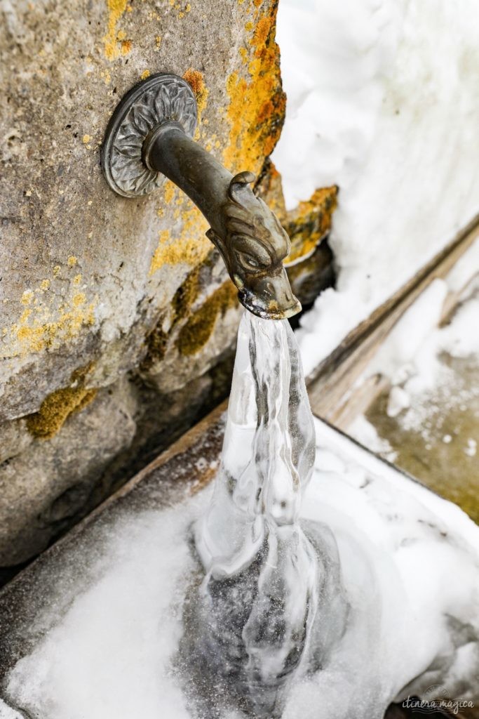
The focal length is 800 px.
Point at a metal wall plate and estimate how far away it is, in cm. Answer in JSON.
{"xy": [137, 127], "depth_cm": 61.0}
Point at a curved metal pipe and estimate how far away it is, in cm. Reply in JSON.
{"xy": [203, 187], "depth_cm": 57.2}
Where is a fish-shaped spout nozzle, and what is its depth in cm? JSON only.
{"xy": [255, 252], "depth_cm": 55.3}
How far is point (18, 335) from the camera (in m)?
0.655
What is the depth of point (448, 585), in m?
0.810
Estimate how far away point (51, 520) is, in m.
0.882
